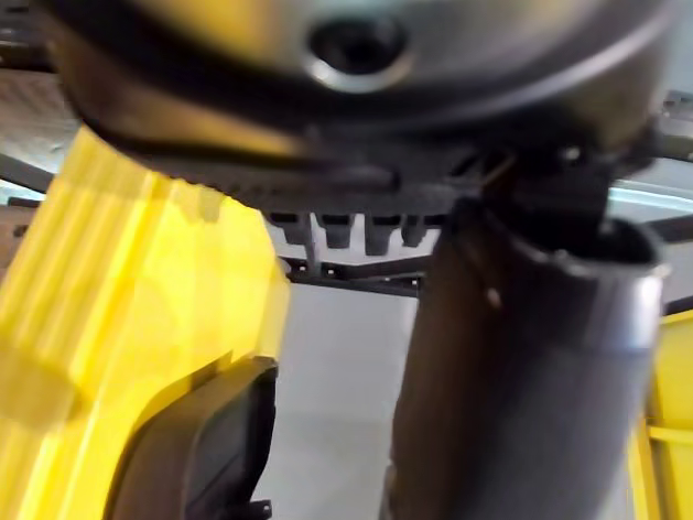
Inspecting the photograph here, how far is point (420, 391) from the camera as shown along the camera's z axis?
0.204 feet

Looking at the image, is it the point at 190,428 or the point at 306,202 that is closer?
the point at 306,202

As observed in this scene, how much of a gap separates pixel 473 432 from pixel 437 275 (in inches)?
1.05

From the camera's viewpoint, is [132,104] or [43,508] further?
[43,508]

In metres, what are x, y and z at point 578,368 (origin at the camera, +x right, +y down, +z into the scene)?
(0.030, 0.014, 0.041)

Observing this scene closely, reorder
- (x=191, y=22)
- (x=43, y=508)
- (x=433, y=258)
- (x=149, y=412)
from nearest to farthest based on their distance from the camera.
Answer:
1. (x=191, y=22)
2. (x=433, y=258)
3. (x=43, y=508)
4. (x=149, y=412)

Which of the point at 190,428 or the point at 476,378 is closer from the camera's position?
the point at 476,378

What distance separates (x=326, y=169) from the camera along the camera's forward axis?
54 millimetres

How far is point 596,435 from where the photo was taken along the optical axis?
0.138 feet

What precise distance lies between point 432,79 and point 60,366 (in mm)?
166

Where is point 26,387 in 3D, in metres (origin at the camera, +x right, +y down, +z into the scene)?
(-0.124, 0.049, 0.128)

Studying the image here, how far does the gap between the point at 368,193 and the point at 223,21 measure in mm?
32

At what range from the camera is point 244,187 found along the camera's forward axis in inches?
2.47

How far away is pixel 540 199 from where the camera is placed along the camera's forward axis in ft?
0.17

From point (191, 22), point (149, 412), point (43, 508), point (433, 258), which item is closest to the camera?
point (191, 22)

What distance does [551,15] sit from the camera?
37 millimetres

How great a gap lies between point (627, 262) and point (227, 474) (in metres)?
0.29

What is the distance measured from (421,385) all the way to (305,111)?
51 millimetres

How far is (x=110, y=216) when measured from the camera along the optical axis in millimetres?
151

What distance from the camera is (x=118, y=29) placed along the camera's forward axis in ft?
0.13

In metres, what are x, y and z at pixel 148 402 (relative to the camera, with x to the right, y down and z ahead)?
(-0.111, 0.080, 0.185)

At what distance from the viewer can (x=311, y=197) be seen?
65 mm

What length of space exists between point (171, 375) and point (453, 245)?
21.1 cm
